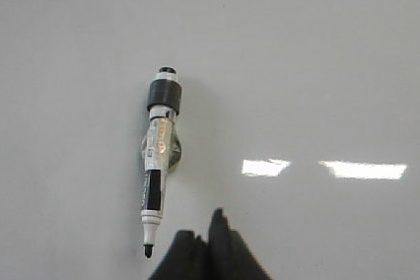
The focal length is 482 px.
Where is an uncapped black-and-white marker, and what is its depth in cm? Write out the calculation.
Position in the image: (157, 161)
Edges: (160, 223), (163, 67)
Apparent size = sqrt((163 - 160)^2 + (223 - 67)^2) = 156 px
Actual size ≈ 11.5 cm
Depth = focal length * actual size / apparent size = 482 * 11.5 / 156 = 35.5 cm
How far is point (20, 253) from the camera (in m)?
0.356
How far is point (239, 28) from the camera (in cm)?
37.7
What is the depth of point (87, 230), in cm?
35.7
